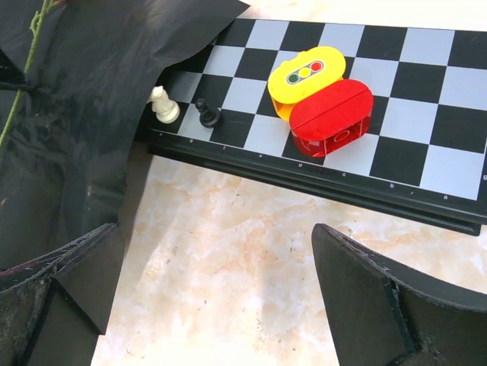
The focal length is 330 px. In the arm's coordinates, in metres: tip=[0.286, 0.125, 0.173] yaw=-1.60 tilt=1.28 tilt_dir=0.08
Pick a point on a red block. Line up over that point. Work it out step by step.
Red block: pixel (329, 118)
Going straight down, the gripper lands at: (275, 275)
Error right in the image: about 0.060 m
Error up in the image: about 0.103 m
Image right, in the arm's axes = (cos(yaw), sin(yaw)) = (cos(-1.60), sin(-1.60)) = (-0.029, -1.000)
Image up, in the arm's axes = (-sin(yaw), cos(yaw)) = (1.000, -0.029)
Move = error right * image right + error up * image up = 0.060 * (-0.029, -1.000) + 0.103 * (1.000, -0.029) = (0.101, -0.063) m
New position = tip + move = (0.286, 0.125) + (0.101, -0.063) = (0.387, 0.062) m
Length of the move = sqrt(0.101^2 + (-0.063)^2) = 0.119 m
Lined up before the move (within 0.02 m)? 0.119 >= 0.02, so no
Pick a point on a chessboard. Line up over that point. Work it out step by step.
Chessboard: pixel (421, 171)
Going straight down, the gripper lands at: (275, 275)
Error right in the image: about 0.121 m
Error up in the image: about 0.066 m
Image right, in the arm's axes = (cos(yaw), sin(yaw)) = (cos(-1.60), sin(-1.60)) = (-0.029, -1.000)
Image up, in the arm's axes = (-sin(yaw), cos(yaw)) = (1.000, -0.029)
Move = error right * image right + error up * image up = 0.121 * (-0.029, -1.000) + 0.066 * (1.000, -0.029) = (0.062, -0.123) m
New position = tip + move = (0.286, 0.125) + (0.062, -0.123) = (0.348, 0.002) m
Length of the move = sqrt(0.062^2 + (-0.123)^2) = 0.138 m
Lined up before the move (within 0.02 m)? 0.138 >= 0.02, so no
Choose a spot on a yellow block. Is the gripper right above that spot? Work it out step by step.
Yellow block: pixel (305, 74)
Going straight down, the gripper lands at: (275, 275)
Error right in the image: about 0.046 m
Error up in the image: about 0.145 m
Image right, in the arm's axes = (cos(yaw), sin(yaw)) = (cos(-1.60), sin(-1.60)) = (-0.029, -1.000)
Image up, in the arm's axes = (-sin(yaw), cos(yaw)) = (1.000, -0.029)
Move = error right * image right + error up * image up = 0.046 * (-0.029, -1.000) + 0.145 * (1.000, -0.029) = (0.144, -0.050) m
New position = tip + move = (0.286, 0.125) + (0.144, -0.050) = (0.430, 0.075) m
Length of the move = sqrt(0.144^2 + (-0.050)^2) = 0.152 m
Lined up (within 0.02 m)? 0.152 >= 0.02, so no
